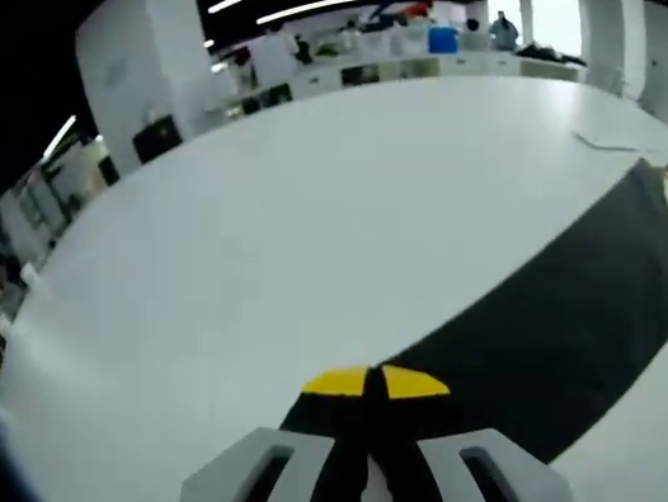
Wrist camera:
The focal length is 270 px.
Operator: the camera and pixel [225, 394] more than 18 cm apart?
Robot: no
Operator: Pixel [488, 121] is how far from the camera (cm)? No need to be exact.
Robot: 32 cm
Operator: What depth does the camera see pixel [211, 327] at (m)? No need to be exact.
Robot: 0.18 m
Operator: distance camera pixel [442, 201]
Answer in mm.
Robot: 208 mm
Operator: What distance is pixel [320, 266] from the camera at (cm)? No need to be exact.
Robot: 19 cm
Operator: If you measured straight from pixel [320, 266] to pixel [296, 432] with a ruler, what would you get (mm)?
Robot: 132 mm
